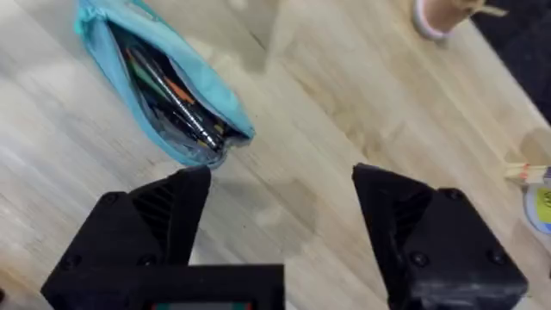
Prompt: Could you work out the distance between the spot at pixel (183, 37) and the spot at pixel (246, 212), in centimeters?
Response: 23.9 centimeters

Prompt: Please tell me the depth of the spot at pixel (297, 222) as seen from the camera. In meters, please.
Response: 0.435 meters

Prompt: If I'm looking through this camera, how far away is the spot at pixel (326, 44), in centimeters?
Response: 45.9 centimeters

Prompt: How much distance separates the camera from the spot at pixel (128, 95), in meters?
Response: 0.296 meters

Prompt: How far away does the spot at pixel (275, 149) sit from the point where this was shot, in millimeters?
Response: 430 millimeters

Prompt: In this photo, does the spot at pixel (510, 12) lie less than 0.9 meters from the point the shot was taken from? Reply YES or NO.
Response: NO

